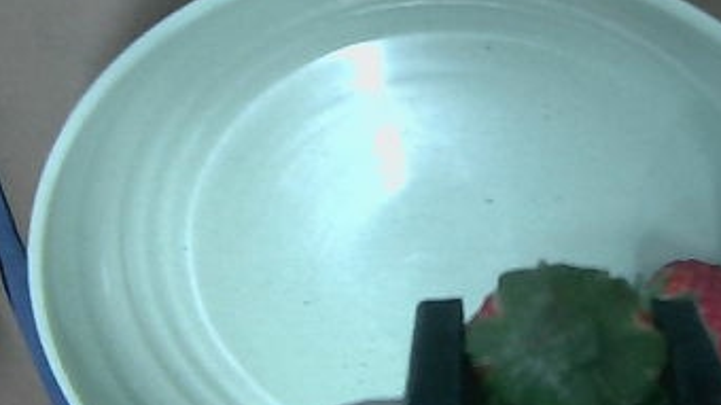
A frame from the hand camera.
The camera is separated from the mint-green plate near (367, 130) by 226 millimeters.
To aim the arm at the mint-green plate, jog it 41 millimeters to the left and 20 millimeters up.
